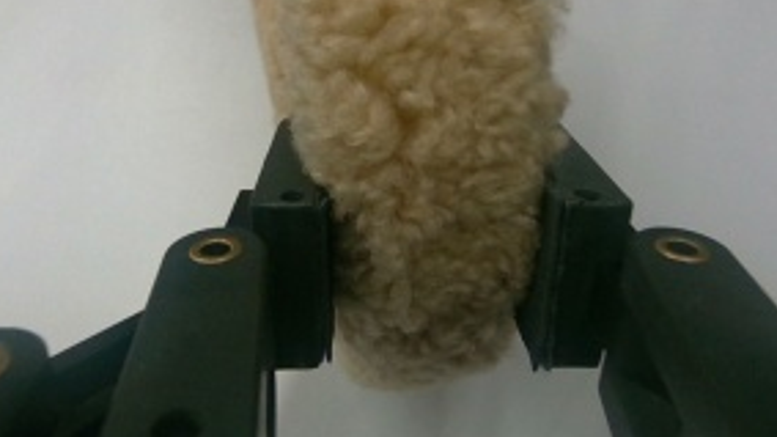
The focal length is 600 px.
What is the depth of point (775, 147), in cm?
15.3
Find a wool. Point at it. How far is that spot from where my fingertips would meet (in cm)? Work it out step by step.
Where the fingertips would meet: pixel (402, 158), depth ≈ 10.8 cm
Wool: pixel (418, 61), depth ≈ 8.2 cm
Forward = object depth − fingertip depth = 8.2 − 10.8 = -2.6 cm
Right of the fingertips ≈ 0.1 cm
Down from the fingertips ≈ -1.2 cm
Total distance = √(forward² + right² + down²) = √((-2.6)² + 0.1² + (-1.2)²) = 2.9 cm
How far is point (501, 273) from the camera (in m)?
0.09
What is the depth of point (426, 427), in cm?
13.9
